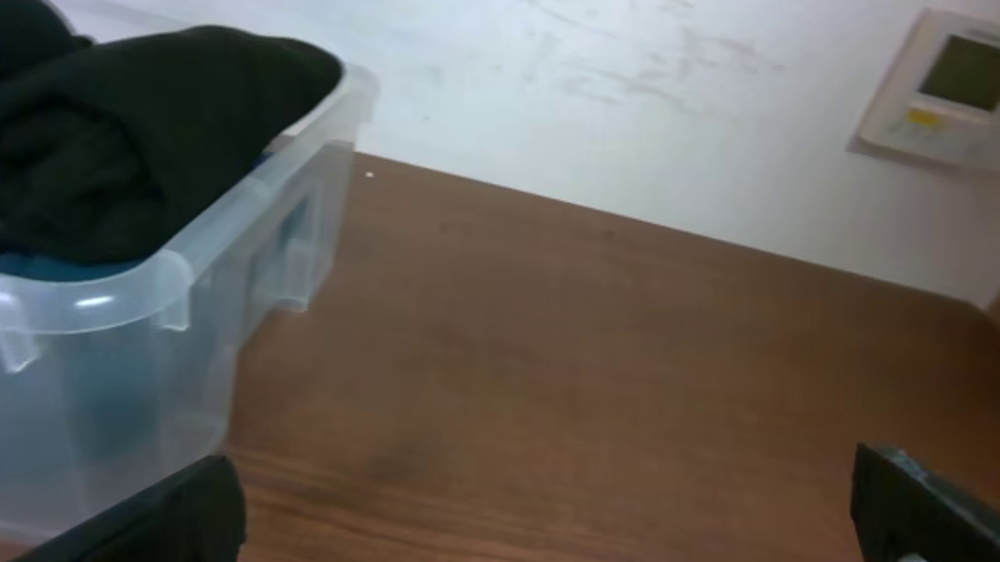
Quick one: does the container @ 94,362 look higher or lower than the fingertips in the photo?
higher
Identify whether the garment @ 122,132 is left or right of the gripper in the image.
left
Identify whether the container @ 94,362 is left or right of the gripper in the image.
left
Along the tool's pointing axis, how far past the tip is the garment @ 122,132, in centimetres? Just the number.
13.7
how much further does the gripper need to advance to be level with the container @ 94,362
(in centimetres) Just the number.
7.4
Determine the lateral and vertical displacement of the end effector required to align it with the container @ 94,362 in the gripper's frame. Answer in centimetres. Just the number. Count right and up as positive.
(-12.8, -2.6)
